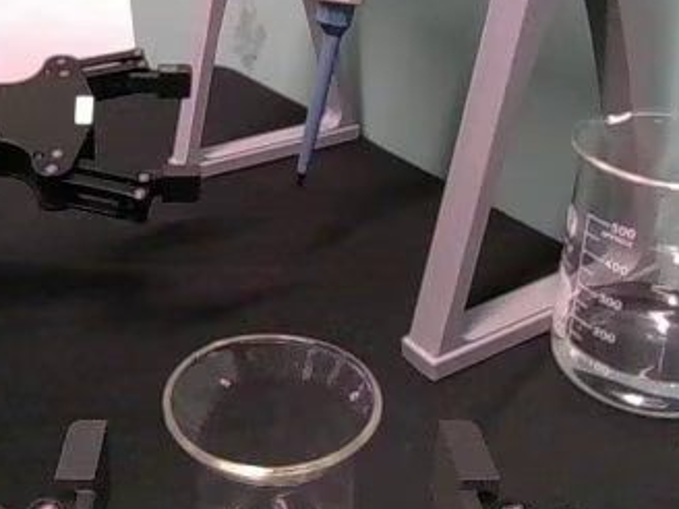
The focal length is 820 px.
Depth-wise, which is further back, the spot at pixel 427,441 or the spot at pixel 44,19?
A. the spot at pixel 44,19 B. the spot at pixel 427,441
A
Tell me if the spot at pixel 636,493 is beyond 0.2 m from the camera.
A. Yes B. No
A
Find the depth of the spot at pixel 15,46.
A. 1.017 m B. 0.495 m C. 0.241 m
A
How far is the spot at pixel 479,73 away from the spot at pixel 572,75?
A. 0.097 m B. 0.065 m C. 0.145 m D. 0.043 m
C
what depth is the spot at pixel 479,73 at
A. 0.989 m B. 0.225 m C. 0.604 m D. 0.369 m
D
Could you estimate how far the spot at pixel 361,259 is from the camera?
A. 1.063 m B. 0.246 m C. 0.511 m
C
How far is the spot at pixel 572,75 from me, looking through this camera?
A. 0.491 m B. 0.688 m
A
